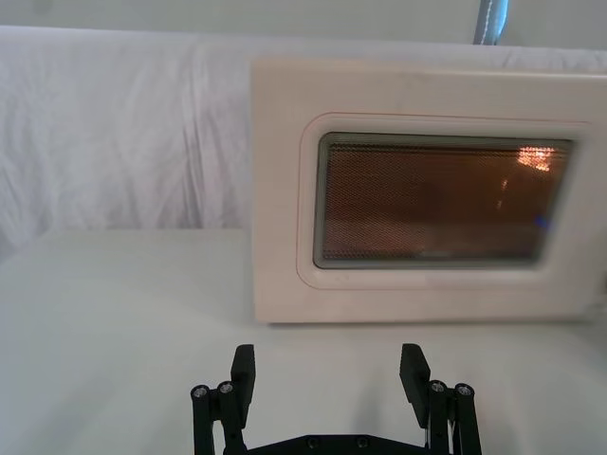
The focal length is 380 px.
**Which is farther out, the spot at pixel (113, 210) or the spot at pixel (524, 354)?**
Given the spot at pixel (113, 210) and the spot at pixel (524, 354), the farther one from the lens is the spot at pixel (113, 210).

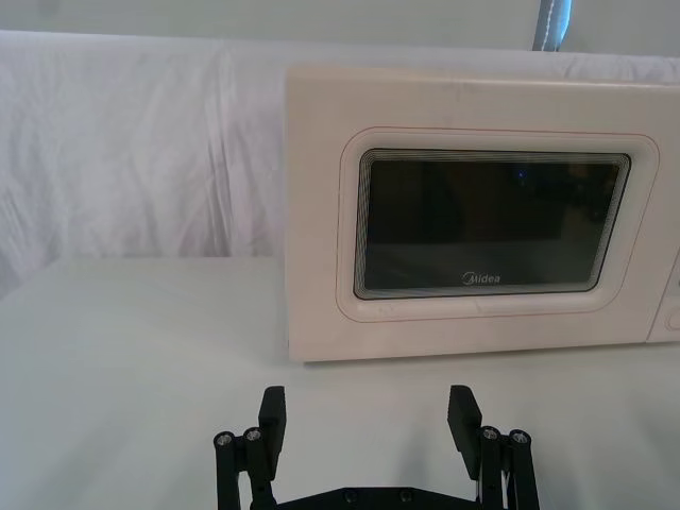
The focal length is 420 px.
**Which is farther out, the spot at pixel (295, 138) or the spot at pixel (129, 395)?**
Given the spot at pixel (295, 138) and the spot at pixel (129, 395), the farther one from the lens is the spot at pixel (129, 395).

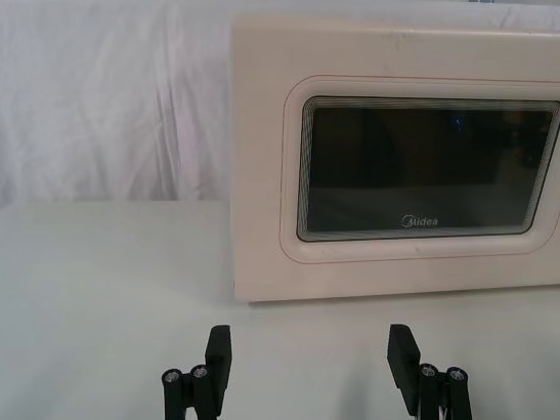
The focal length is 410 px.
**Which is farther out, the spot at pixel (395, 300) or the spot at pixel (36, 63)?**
Given the spot at pixel (395, 300) and the spot at pixel (36, 63), the farther one from the lens is the spot at pixel (36, 63).

